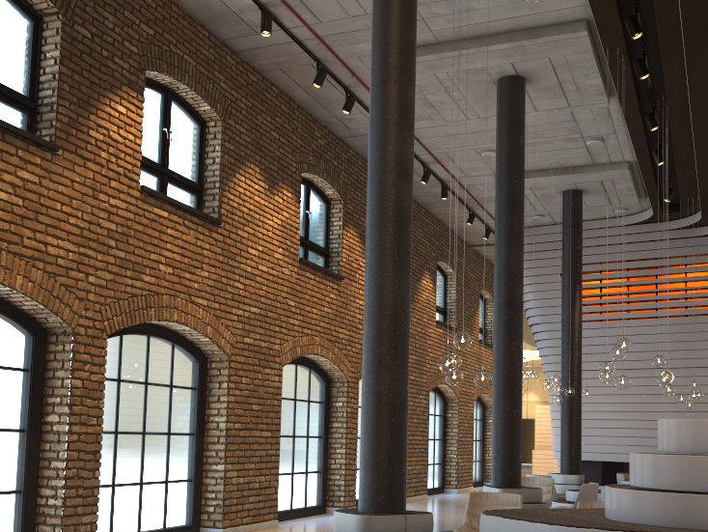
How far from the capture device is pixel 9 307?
25.4 feet

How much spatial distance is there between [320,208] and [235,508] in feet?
17.9

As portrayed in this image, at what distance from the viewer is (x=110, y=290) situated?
8611 millimetres

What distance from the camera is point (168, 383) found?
1001cm

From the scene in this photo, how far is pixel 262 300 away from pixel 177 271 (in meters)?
2.01

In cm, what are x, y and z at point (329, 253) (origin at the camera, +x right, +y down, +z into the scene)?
(-41, -20, 1417)

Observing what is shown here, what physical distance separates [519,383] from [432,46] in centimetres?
432

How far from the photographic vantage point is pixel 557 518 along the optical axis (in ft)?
13.9

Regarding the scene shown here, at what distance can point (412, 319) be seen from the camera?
17223 millimetres

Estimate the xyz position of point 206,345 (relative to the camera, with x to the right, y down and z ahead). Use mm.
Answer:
(-1810, 974, 10401)

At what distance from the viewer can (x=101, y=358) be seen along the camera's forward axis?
27.5ft

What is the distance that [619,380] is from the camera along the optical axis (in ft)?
32.0

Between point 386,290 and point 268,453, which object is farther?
point 268,453

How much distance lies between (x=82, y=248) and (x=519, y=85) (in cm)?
610

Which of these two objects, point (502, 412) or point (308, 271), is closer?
point (502, 412)

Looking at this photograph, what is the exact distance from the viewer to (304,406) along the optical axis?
525 inches

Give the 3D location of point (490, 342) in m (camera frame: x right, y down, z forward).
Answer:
(3.79, 2.12, 23.59)

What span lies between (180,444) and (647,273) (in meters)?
11.7

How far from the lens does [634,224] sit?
60.4 feet

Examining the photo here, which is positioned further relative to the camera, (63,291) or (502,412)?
(502,412)

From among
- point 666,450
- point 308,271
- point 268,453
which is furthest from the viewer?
point 308,271

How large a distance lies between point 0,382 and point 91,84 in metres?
3.05

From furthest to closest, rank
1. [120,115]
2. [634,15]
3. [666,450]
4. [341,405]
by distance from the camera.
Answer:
[341,405], [634,15], [120,115], [666,450]
